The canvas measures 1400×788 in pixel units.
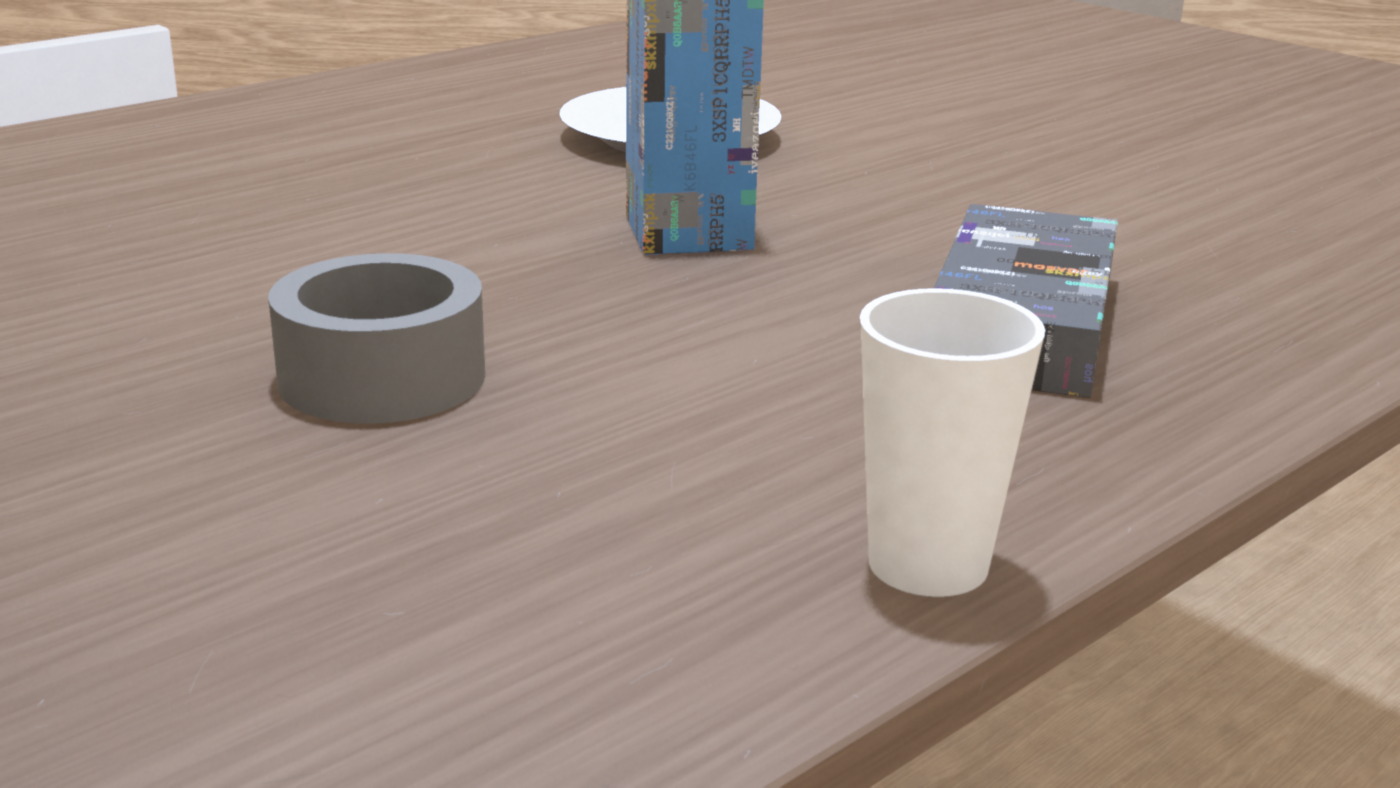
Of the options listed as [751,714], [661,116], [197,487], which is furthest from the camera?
[661,116]

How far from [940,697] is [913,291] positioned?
16.1 cm

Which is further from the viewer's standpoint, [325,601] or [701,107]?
[701,107]

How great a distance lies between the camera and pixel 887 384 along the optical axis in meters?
0.586

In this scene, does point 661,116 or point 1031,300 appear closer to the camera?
point 1031,300

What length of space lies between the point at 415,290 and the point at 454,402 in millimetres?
79

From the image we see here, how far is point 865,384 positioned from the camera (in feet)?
1.978

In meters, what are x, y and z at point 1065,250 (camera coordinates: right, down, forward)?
(0.204, -0.080, 0.875)

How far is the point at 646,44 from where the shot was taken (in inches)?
35.74

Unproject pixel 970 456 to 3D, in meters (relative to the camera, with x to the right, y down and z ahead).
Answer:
(0.102, 0.023, 0.589)

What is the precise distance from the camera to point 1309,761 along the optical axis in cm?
192.6

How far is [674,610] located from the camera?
60.9 cm

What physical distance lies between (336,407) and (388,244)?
9.70 inches

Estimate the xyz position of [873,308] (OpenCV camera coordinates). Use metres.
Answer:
(0.068, -0.033, 0.610)

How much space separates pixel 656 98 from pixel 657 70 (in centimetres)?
1.7

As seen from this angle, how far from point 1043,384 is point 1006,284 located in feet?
0.206

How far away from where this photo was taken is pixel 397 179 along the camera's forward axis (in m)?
1.089

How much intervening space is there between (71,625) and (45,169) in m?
0.599

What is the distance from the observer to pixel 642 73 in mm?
921

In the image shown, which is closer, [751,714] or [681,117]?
[751,714]

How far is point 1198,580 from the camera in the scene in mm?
2299

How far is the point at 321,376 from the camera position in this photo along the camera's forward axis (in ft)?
2.434

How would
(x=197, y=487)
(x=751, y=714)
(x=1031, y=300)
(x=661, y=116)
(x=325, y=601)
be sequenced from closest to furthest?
(x=751, y=714) → (x=325, y=601) → (x=197, y=487) → (x=1031, y=300) → (x=661, y=116)
